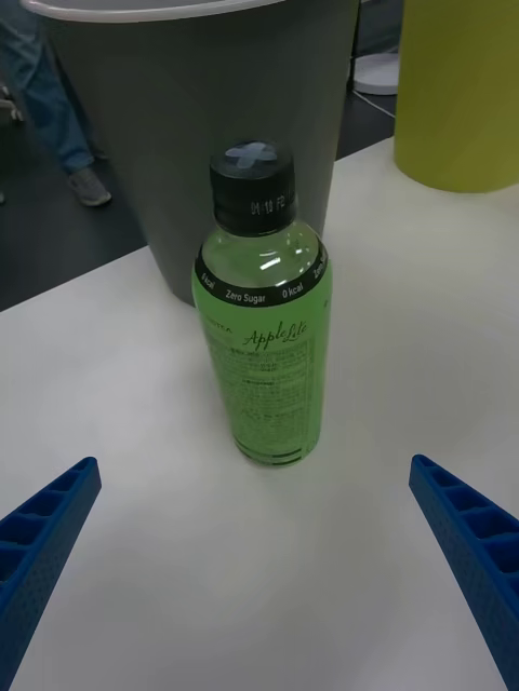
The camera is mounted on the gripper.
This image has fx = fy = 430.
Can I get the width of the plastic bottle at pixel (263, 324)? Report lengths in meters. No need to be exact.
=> about 0.06 meters
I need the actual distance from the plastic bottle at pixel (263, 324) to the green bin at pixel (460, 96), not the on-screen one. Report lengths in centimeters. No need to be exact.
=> about 37 centimeters
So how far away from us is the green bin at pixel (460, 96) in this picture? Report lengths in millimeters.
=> about 395 millimeters
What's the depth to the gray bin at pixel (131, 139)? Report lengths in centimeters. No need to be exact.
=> about 25 centimeters
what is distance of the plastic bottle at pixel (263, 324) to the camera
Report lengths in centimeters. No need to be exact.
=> about 17 centimeters
